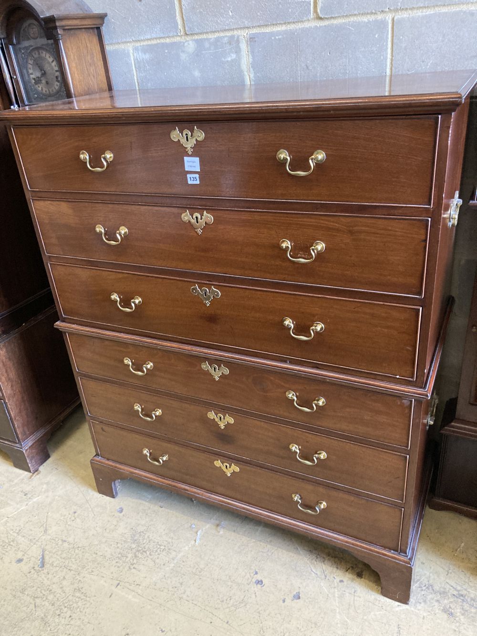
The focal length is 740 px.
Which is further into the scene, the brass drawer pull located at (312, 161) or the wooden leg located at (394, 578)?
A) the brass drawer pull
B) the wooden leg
B

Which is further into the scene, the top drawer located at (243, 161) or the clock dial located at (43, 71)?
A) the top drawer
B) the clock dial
B

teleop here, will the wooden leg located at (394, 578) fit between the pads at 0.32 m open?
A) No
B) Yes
B

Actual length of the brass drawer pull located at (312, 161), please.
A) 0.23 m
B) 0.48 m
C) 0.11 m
C

